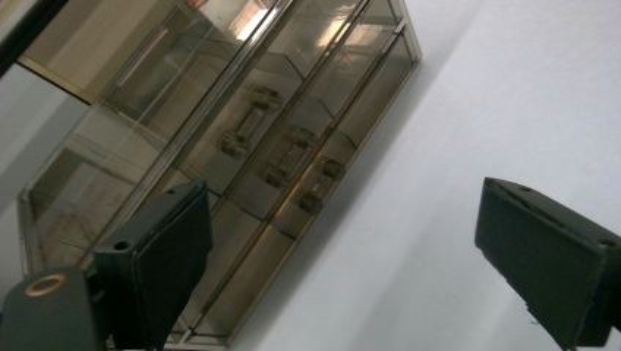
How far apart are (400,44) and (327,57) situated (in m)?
0.06

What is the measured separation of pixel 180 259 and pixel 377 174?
0.481 ft

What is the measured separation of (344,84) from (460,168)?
0.266 feet

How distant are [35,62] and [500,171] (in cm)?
114.2

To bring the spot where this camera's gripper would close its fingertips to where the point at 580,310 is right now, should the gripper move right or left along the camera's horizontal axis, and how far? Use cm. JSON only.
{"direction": "right", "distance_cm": 4.3}

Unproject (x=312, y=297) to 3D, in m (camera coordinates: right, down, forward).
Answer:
(0.001, 0.072, 0.187)

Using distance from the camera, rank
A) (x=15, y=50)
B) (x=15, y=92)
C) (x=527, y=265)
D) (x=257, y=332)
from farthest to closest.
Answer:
(x=15, y=92) → (x=15, y=50) → (x=257, y=332) → (x=527, y=265)

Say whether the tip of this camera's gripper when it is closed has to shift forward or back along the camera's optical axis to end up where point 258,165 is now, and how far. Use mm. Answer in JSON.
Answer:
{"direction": "forward", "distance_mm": 49}

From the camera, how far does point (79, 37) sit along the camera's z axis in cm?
88.7

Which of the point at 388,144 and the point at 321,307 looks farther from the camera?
the point at 388,144

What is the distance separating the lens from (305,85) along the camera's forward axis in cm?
16.4

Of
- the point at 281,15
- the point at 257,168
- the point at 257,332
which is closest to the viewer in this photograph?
the point at 281,15

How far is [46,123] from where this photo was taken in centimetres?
107.5

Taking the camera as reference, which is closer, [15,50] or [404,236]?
[404,236]

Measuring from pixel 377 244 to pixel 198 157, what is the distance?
0.354ft

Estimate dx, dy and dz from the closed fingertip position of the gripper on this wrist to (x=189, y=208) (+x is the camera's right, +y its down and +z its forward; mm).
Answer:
(-40, 1, -33)

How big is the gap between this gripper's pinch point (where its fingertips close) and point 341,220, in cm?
9.0

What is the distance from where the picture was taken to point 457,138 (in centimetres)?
18.6

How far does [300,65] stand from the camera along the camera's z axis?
158mm

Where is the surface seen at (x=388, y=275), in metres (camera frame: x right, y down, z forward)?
(0.042, 0.054, 0.171)

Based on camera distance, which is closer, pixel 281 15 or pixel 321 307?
pixel 281 15

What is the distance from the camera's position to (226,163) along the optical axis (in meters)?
0.15

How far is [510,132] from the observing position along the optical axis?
0.17 metres

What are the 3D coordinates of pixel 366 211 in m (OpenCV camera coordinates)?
(0.034, 0.022, 0.194)

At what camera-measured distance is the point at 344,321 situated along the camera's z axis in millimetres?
172

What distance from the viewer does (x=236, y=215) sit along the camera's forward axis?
0.542ft

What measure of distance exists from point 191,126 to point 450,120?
0.487ft
